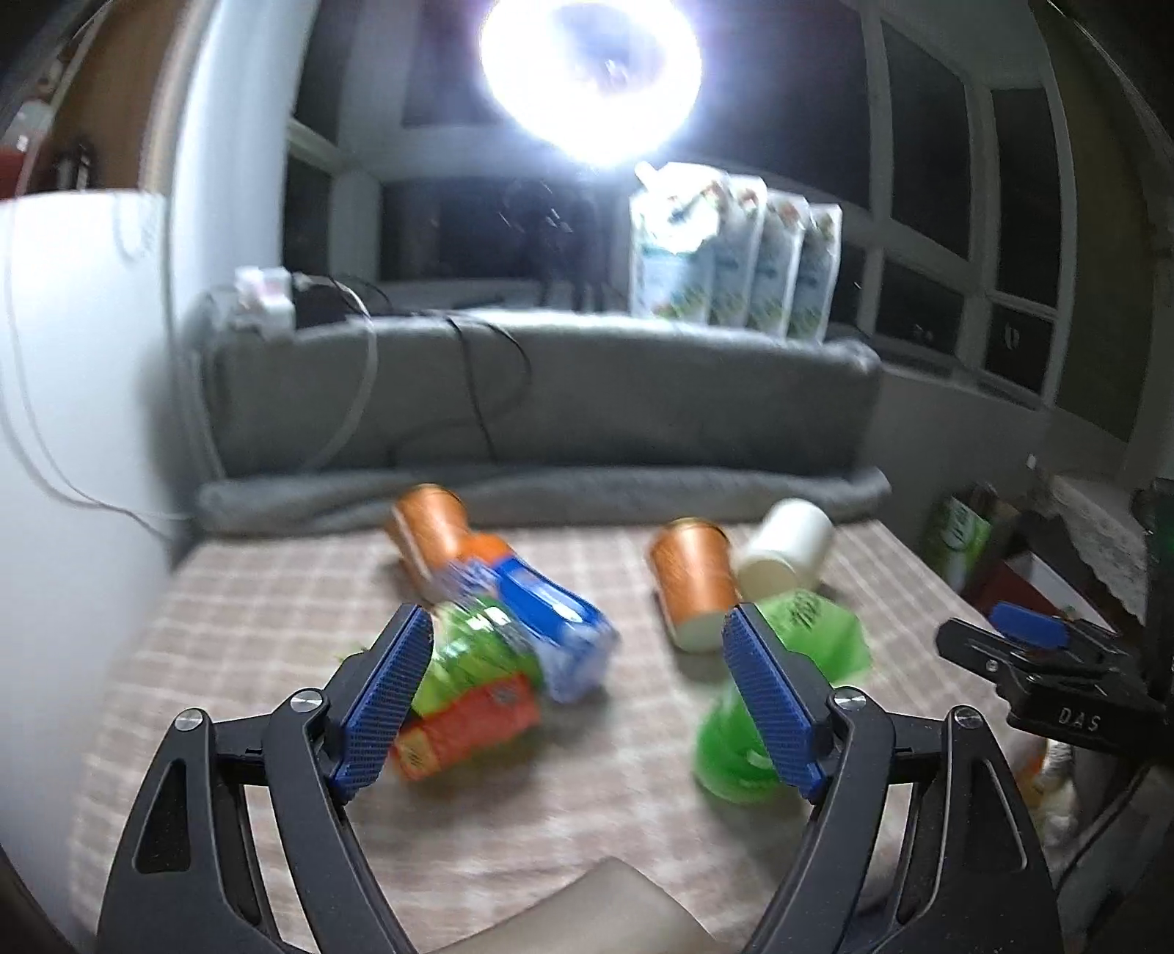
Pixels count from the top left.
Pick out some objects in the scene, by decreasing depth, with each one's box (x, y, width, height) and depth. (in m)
white pouch: [787, 205, 55, 137]; 0.536 m
white pouch: [748, 190, 61, 148]; 0.495 m
white pouch: [630, 164, 93, 160]; 0.489 m
white pouch: [710, 175, 58, 152]; 0.480 m
gray cloth: [203, 311, 678, 167]; 0.439 m
gray cloth: [197, 465, 692, 71]; 0.431 m
orange paper cup: [385, 484, 86, 109]; 0.337 m
white power adapter: [230, 267, 66, 73]; 0.337 m
white paper cup: [734, 499, 100, 103]; 0.323 m
orange paper cup: [648, 517, 91, 135]; 0.322 m
green plastic bottle: [412, 598, 129, 118]; 0.210 m
green plastic bottle: [694, 591, 177, 213]; 0.187 m

